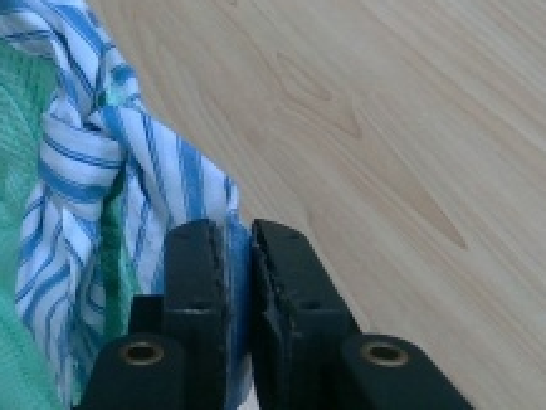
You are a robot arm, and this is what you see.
Check whether the distance from the camera to the spot at pixel (250, 408) exceeds 30 centimetres. Return a boolean.
false

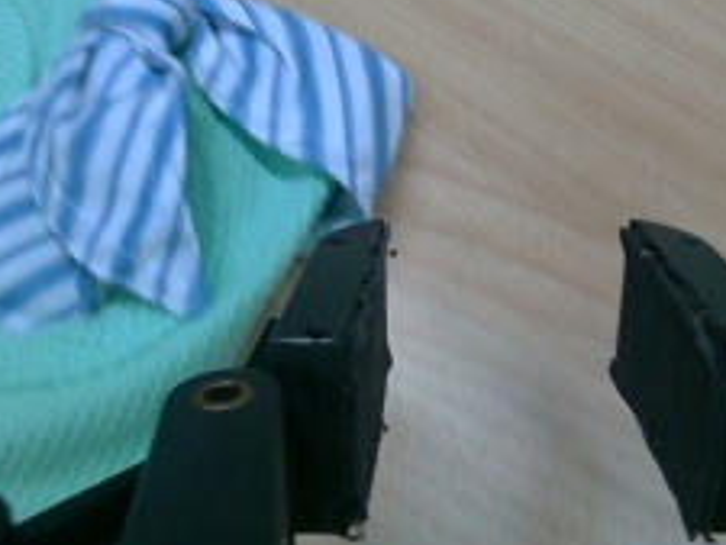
Check whether the distance from the camera to the spot at pixel (679, 214) exceeds 10 centimetres. Return a boolean.
true

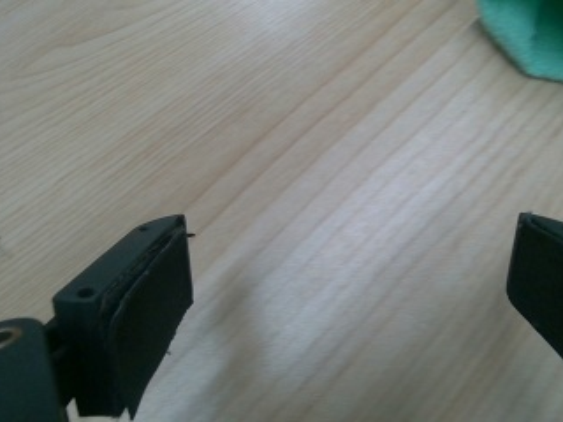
Check whether the distance from the camera to the spot at pixel (236, 229) exceeds 6 centimetres. Return a boolean.
true

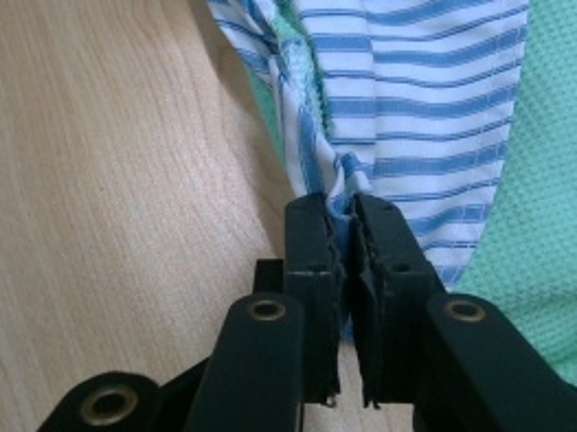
Check whether the distance from the camera to the spot at pixel (560, 121) exceeds 20 centimetres. Return a boolean.
false

